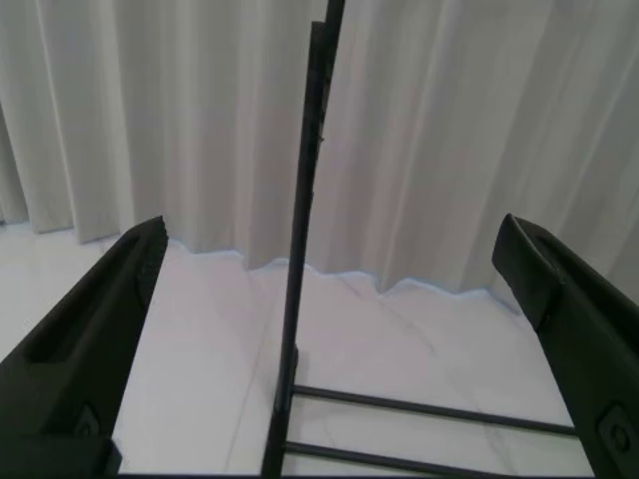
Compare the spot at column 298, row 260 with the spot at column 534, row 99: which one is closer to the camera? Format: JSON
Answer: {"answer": "spot at column 298, row 260"}
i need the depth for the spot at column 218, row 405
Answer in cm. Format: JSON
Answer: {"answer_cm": 89.6}
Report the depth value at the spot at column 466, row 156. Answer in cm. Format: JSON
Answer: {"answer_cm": 119.9}
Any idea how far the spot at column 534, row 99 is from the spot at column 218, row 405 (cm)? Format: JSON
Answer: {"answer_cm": 105.0}
